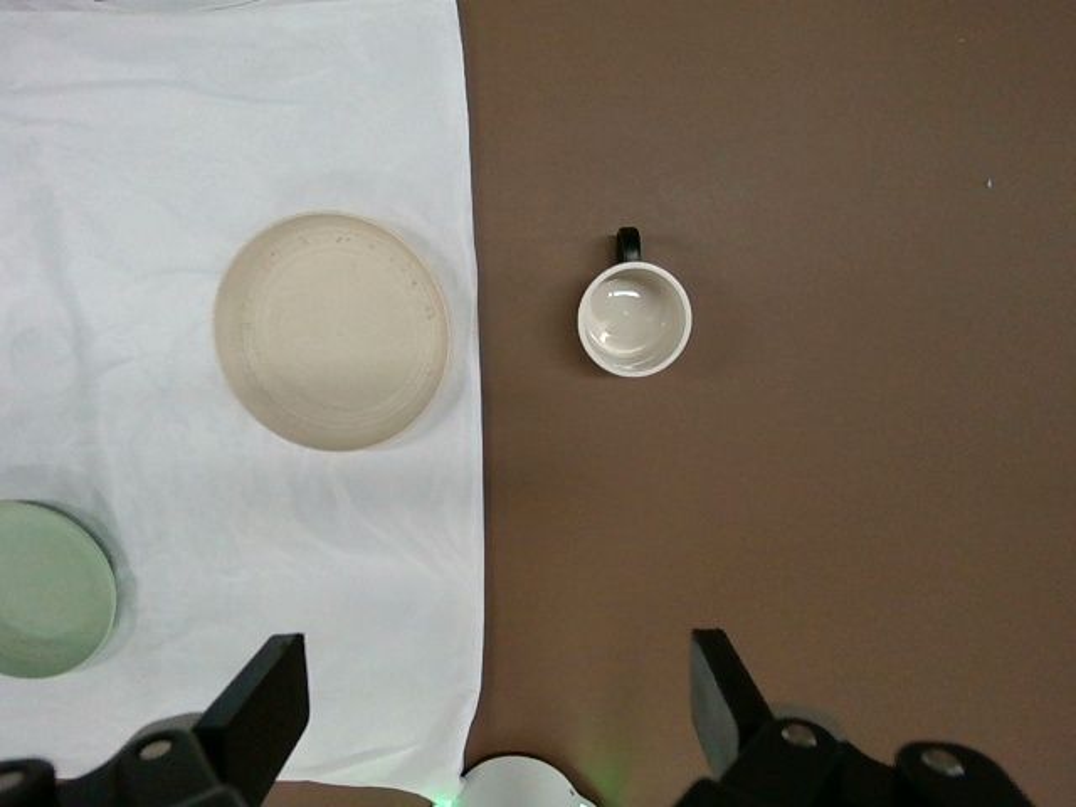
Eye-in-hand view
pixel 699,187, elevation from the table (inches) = 0
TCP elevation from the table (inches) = 19
